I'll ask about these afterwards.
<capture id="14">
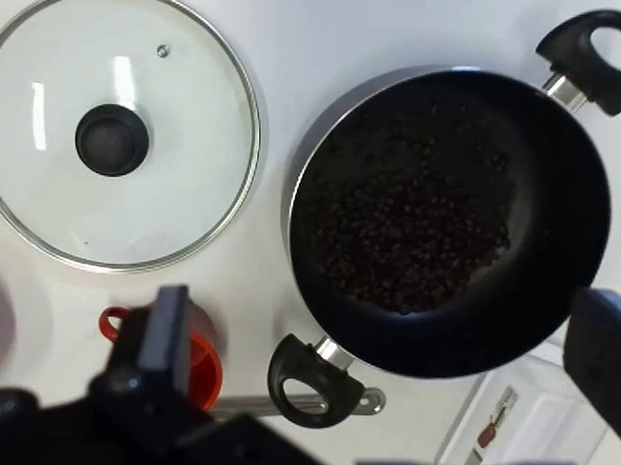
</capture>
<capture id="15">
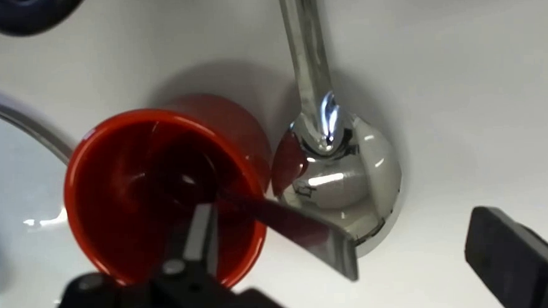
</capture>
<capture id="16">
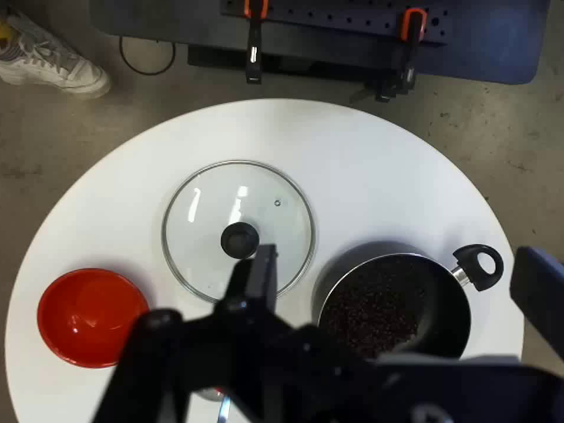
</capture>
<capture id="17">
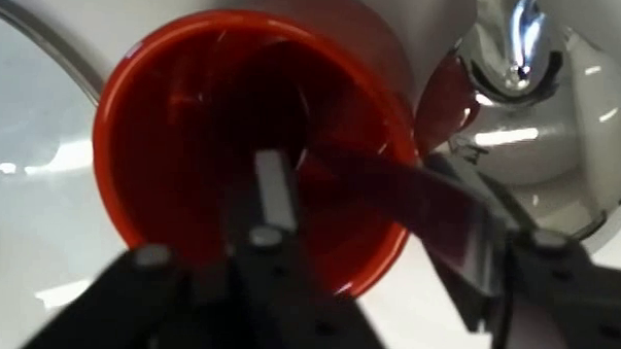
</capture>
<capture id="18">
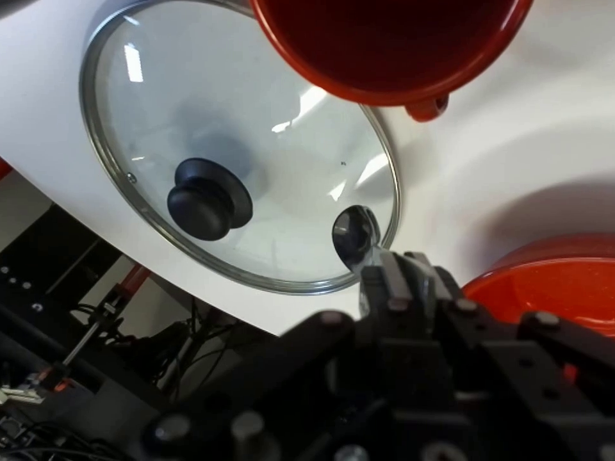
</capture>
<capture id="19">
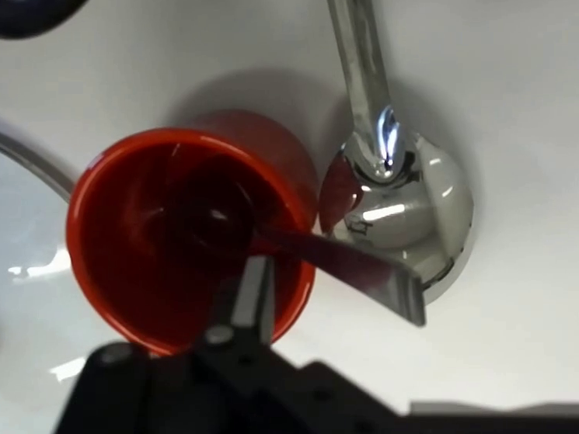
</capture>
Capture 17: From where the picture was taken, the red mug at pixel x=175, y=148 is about 9.7 inches away.
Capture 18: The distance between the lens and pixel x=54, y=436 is 31.6 inches.
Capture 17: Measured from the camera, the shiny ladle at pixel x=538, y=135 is 10.2 inches away.
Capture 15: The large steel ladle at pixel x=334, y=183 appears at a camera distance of 10.1 inches.
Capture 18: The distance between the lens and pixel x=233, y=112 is 12.2 inches.
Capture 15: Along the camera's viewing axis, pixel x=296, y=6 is 9.4 inches out.
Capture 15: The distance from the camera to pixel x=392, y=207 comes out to 10.5 inches.
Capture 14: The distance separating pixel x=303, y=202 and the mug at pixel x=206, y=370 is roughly 6.9 inches.
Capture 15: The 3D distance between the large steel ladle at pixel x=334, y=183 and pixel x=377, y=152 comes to 1.1 inches.
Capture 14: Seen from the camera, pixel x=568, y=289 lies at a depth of 24.2 inches.
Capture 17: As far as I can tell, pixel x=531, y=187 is 10.6 inches from the camera.
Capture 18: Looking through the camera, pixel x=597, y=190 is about 10.0 inches away.
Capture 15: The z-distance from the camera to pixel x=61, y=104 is 11.0 inches.
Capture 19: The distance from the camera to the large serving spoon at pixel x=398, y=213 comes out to 10.3 inches.
